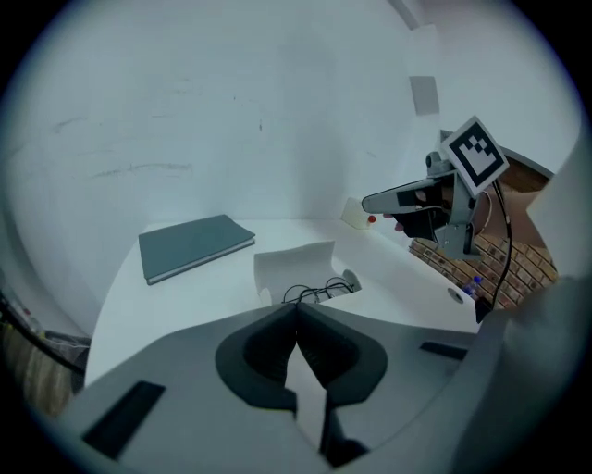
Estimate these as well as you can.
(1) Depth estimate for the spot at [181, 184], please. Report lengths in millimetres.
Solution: approximately 281 millimetres
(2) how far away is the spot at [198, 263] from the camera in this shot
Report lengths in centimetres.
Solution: approximately 21 centimetres
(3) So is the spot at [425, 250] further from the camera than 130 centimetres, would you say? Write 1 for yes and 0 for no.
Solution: 0
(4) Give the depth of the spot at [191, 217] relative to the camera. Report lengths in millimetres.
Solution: approximately 329 millimetres
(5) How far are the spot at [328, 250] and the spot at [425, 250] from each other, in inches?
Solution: approximately 38 inches
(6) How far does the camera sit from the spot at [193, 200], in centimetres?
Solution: approximately 31 centimetres
